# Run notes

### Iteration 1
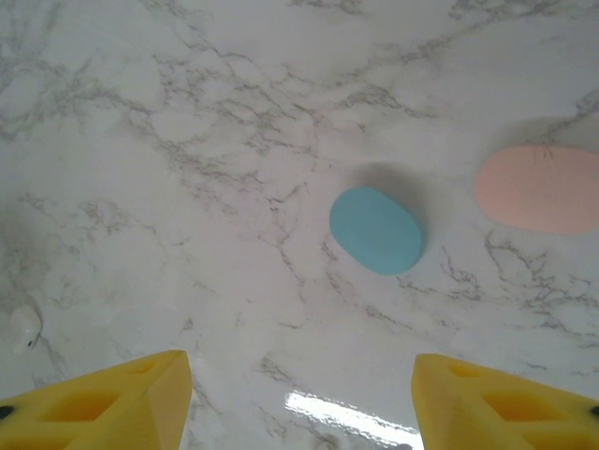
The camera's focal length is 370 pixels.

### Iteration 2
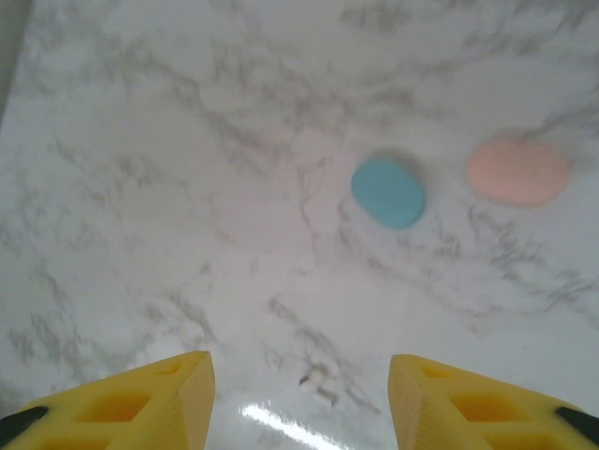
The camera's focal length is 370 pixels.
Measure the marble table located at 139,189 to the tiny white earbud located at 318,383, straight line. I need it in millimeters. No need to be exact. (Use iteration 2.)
As the crow flies, the marble table located at 139,189 to the tiny white earbud located at 318,383 is 291 millimeters.

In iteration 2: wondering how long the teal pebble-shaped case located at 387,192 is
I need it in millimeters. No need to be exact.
The longest visible dimension of the teal pebble-shaped case located at 387,192 is 60 millimeters.

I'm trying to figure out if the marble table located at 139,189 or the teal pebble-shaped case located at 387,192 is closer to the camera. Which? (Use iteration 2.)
When the marble table located at 139,189 and the teal pebble-shaped case located at 387,192 are compared by distance to the camera, the closer is the teal pebble-shaped case.

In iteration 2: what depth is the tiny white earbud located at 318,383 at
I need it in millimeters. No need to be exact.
Along the camera's viewing axis, the tiny white earbud located at 318,383 is 301 millimeters out.

